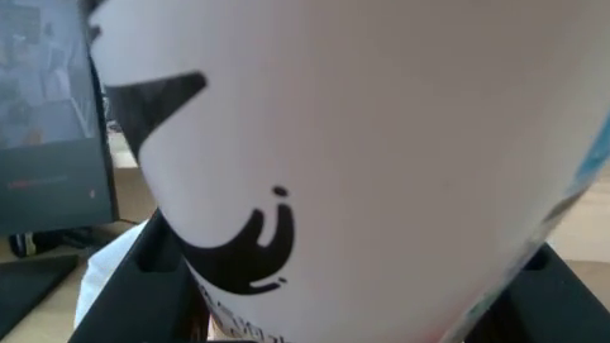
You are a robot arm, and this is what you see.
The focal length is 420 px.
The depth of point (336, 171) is 50 millimeters.
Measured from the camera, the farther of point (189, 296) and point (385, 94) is point (189, 296).
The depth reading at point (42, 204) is 469 millimeters.
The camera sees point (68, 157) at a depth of 465 millimeters.
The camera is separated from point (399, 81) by 43 millimeters.
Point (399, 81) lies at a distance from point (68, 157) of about 506 millimeters.
